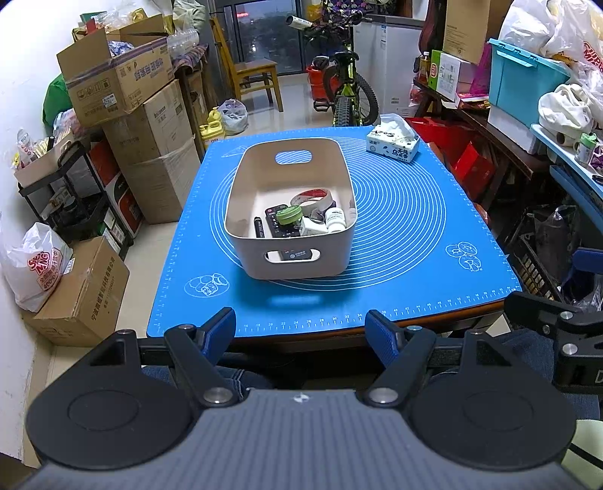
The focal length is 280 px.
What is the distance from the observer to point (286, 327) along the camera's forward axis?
413 mm

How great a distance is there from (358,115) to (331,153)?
678 mm

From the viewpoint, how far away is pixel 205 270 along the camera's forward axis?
0.500m

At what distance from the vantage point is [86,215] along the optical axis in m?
0.911

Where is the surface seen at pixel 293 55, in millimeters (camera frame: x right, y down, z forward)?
(-121, -2261, 2794)

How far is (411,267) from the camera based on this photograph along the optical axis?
0.470m

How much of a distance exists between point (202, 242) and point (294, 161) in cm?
27.2

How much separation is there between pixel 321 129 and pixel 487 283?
26.82 inches

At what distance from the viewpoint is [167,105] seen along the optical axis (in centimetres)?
103.9

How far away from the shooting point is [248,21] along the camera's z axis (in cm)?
237.3

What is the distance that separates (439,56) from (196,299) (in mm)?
1394

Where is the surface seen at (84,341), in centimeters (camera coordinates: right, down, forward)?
(-84.8, 37.1, 79.7)

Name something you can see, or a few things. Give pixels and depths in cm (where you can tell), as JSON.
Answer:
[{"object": "green round tin", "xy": [289, 216], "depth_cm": 50.4}, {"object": "bicycle", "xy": [345, 91]}, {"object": "beige plastic bin", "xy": [241, 196], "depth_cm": 52.2}, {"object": "tissue pack", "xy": [392, 141], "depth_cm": 68.1}, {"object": "white block", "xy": [311, 227], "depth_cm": 50.2}, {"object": "black marker", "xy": [259, 227], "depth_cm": 54.3}]

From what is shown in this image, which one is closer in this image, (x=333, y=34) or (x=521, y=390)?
(x=521, y=390)

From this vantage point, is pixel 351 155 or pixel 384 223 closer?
pixel 384 223

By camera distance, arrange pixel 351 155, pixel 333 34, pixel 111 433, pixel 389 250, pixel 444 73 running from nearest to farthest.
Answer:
pixel 111 433 < pixel 389 250 < pixel 351 155 < pixel 444 73 < pixel 333 34

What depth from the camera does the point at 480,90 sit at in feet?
2.935

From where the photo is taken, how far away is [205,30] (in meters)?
1.496
